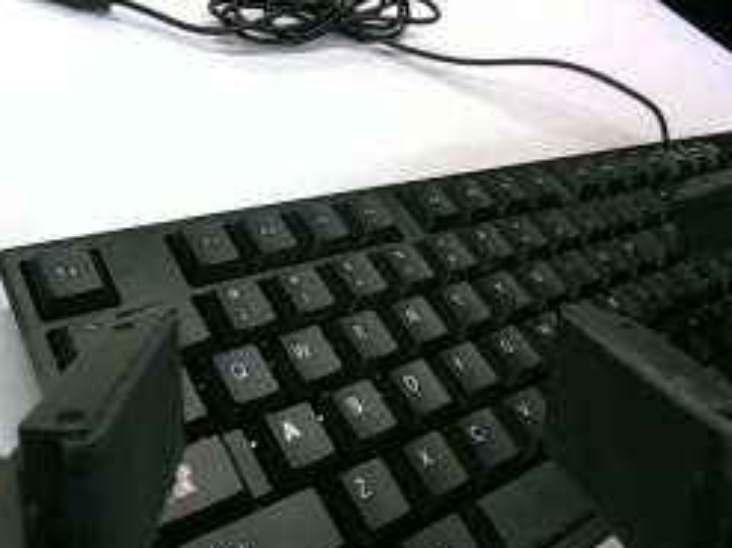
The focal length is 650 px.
Of the pair the surface at (200, 389) and the surface at (407, 102), the one farther out is the surface at (407, 102).
Of the pair the surface at (63, 137) and the surface at (45, 39), the one farther out is the surface at (45, 39).
Of the pair the surface at (256, 170) and the surface at (348, 99), the one farther out is the surface at (348, 99).
From the look of it, the surface at (712, 211) is 8.0 inches from the camera.
Taking depth into account, the surface at (45, 39) and the surface at (712, 211) are 9.8 inches apart.
